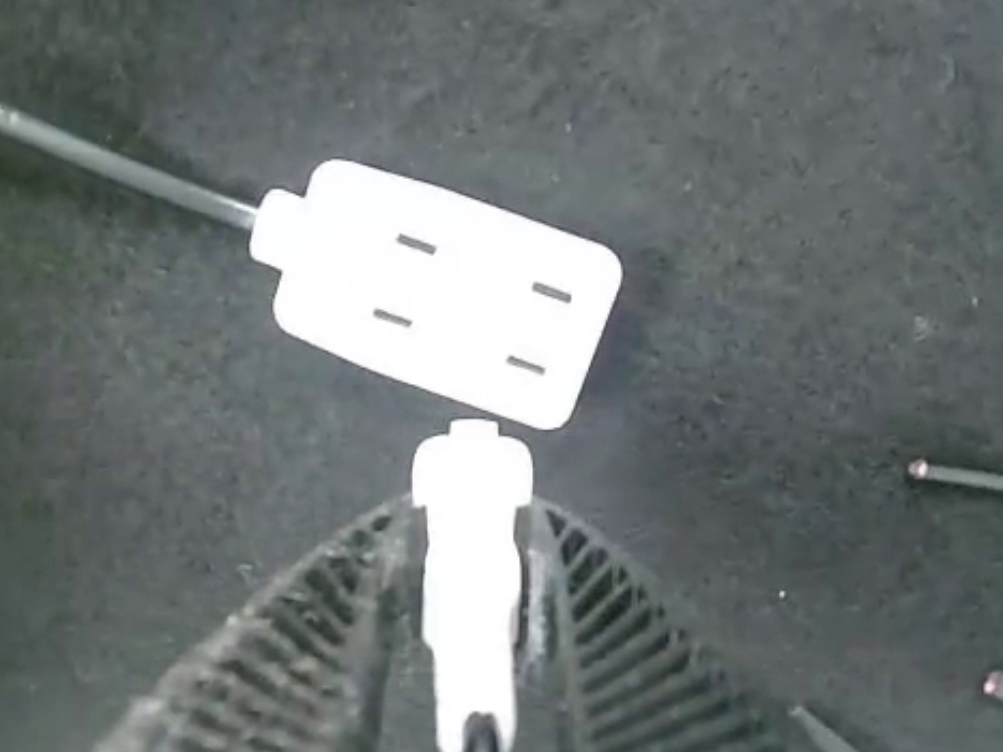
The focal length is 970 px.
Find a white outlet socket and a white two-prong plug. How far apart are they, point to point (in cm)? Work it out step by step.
White outlet socket: at (445, 293), depth ≈ 15.1 cm
White two-prong plug: at (473, 557), depth ≈ 12.5 cm
Gap in the image plane ≈ 3.7 cm
Depth gap = 15.1 − 12.5 = 2.6 cm
Total distance = √(gap in the image plane² + depth gap²) = √(3.7² + 2.6²) = 4.5 cm
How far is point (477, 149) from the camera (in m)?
0.158
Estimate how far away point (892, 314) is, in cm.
16.3
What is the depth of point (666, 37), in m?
0.154
